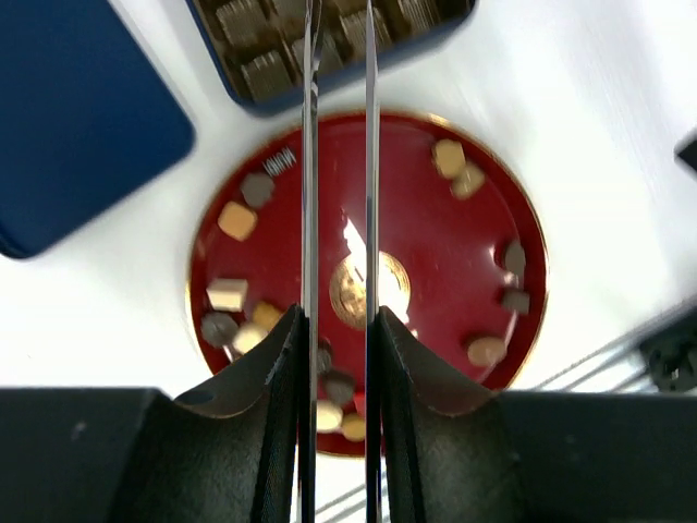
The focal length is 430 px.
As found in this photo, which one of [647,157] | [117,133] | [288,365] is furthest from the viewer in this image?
[647,157]

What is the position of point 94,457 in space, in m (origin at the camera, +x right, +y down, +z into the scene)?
(-0.019, 0.014, 0.031)

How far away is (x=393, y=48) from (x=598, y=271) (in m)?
0.27

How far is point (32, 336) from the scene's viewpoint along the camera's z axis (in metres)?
0.36

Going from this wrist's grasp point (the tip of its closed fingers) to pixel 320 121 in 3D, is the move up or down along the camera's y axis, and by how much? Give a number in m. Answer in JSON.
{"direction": "up", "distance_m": 0.129}

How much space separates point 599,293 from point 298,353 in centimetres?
38.2

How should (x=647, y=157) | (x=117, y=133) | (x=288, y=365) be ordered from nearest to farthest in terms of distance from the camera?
(x=288, y=365), (x=117, y=133), (x=647, y=157)

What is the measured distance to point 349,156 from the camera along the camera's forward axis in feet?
1.15

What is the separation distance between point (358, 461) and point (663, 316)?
32.7cm

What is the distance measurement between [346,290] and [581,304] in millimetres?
222

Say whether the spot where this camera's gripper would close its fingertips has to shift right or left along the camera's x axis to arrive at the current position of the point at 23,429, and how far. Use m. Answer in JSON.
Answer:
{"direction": "left", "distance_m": 0.022}

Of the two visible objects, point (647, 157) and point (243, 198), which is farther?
point (647, 157)

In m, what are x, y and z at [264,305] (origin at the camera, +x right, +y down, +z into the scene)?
(-0.072, 0.035, 0.363)

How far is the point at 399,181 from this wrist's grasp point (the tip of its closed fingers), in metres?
0.23

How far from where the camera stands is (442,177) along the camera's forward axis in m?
0.36

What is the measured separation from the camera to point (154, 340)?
373mm

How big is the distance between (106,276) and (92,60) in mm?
171

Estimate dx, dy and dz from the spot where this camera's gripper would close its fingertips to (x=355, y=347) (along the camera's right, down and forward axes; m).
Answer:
(0.009, 0.057, 0.237)

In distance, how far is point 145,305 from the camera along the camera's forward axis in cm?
36.7

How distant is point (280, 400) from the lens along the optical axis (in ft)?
0.26

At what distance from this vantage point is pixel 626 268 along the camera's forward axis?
0.40 meters

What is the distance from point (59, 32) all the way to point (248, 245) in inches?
8.40

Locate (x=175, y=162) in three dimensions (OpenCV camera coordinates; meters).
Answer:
(-0.140, -0.081, 0.342)

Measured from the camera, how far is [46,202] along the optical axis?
344mm

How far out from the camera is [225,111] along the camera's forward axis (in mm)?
341

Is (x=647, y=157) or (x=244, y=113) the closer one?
(x=244, y=113)

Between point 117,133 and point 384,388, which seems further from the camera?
point 117,133
